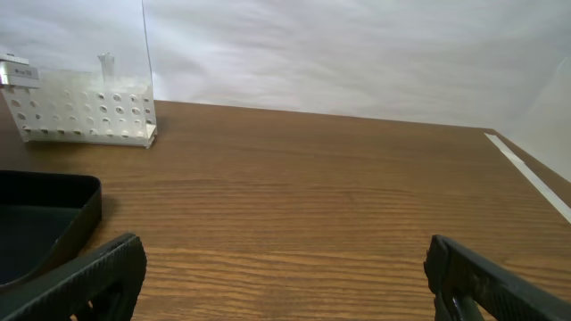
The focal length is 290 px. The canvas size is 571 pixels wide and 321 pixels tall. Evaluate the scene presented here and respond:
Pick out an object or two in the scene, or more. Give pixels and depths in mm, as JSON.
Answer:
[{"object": "tray", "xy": [45, 214], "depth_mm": 313}, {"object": "rack", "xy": [85, 111], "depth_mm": 413}]

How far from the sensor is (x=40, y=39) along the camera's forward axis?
529 mm

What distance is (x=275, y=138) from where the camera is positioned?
520mm

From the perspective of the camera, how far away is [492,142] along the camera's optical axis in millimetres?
619

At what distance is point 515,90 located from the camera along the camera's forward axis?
0.628 m

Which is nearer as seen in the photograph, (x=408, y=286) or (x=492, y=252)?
(x=408, y=286)

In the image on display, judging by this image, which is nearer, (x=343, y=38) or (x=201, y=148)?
(x=201, y=148)

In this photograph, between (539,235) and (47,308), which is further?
(539,235)

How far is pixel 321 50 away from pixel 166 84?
31.8cm

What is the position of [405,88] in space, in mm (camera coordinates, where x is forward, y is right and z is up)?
(614, 253, 158)

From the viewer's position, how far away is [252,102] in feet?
2.030

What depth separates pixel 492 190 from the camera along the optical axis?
0.463 m

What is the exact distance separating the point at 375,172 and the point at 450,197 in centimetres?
11.4

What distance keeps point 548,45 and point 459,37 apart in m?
0.188

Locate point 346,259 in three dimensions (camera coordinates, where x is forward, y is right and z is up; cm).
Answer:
(31.4, 6.6, -10.3)

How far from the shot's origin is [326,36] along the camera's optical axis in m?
0.549

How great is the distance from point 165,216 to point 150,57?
0.369m

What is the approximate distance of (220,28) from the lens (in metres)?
0.537
